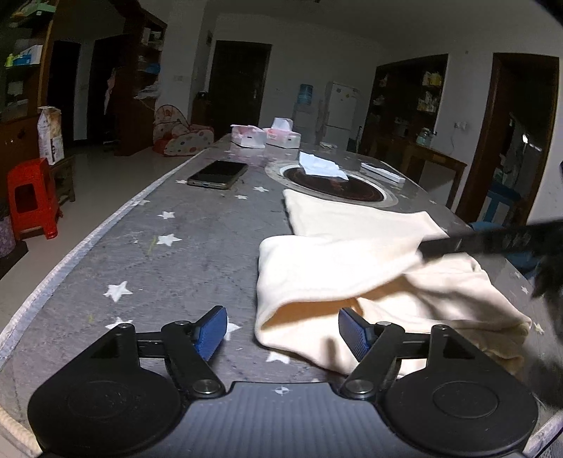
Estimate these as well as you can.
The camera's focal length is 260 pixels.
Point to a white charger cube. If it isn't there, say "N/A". N/A
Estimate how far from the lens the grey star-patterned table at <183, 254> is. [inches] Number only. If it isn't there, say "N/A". 9.6
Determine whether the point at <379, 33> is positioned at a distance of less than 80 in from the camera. Nope.
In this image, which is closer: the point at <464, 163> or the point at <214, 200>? point at <214, 200>
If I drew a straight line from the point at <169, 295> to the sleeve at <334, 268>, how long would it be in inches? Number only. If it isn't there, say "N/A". 5.4
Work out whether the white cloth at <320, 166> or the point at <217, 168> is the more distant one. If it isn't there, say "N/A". white cloth at <320, 166>
